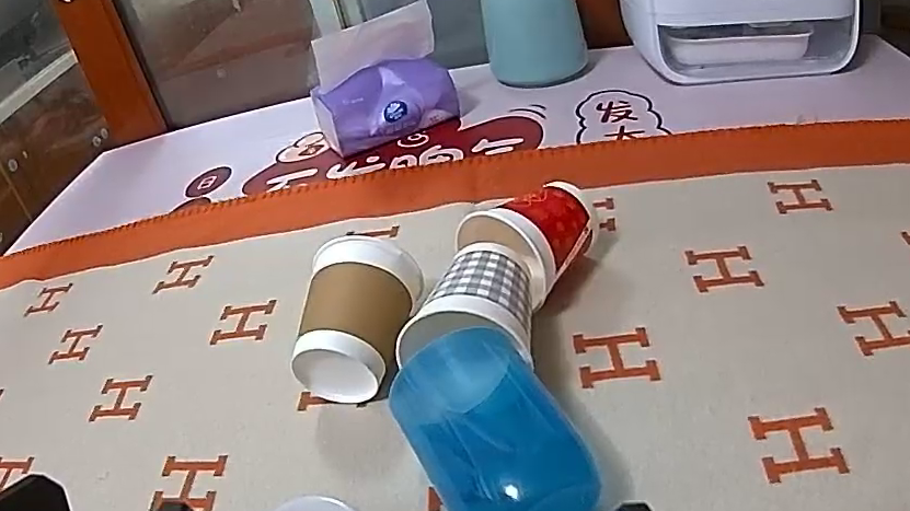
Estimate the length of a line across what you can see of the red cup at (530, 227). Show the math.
True span ~ 5.7 cm
Edges: (501, 204), (573, 261)
Span in pixels = sqrt((573 - 501)**2 + (261 - 204)**2) = 92 px
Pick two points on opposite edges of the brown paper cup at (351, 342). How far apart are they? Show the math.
True span ~ 10.2 cm
Edges: (338, 402), (375, 239)
Span in pixels = sqrt((375 - 338)**2 + (402 - 239)**2) = 167 px
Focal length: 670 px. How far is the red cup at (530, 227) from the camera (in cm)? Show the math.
Distance = focal length * true span / span in pixels = 670 * 5.7 / 92 = 41.5 cm
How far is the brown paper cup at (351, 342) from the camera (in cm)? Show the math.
Distance = focal length * true span / span in pixels = 670 * 10.2 / 167 = 40.9 cm
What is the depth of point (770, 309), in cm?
37.2
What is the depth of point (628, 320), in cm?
40.0
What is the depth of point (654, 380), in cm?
36.0
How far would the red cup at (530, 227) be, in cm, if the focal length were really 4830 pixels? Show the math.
Distance = focal length * true span / span in pixels = 4830 * 5.7 / 92 = 299.2 cm
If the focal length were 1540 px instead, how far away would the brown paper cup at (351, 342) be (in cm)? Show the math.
Distance = focal length * true span / span in pixels = 1540 * 10.2 / 167 = 94.1 cm
